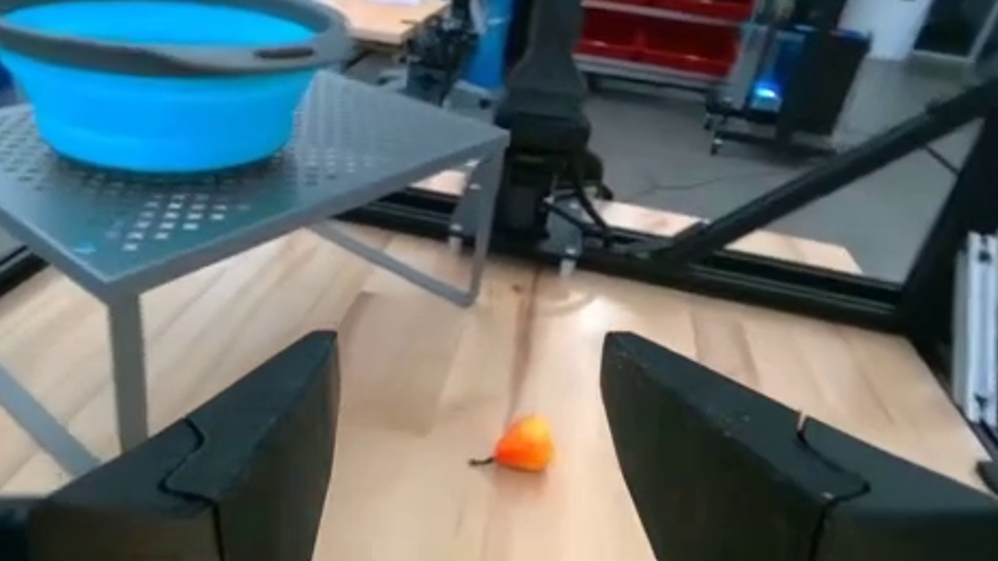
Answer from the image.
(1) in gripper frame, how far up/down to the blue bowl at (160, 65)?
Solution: 2.6 centimeters up
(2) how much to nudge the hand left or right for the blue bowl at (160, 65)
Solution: 12.2 centimeters to the left
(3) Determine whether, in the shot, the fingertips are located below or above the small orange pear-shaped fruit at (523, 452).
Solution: above
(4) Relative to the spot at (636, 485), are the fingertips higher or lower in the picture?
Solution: higher
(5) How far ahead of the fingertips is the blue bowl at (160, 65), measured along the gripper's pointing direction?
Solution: 21.8 centimeters
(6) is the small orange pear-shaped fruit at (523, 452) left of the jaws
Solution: nope
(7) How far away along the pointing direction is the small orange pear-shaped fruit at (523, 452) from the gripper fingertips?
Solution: 25.7 centimeters
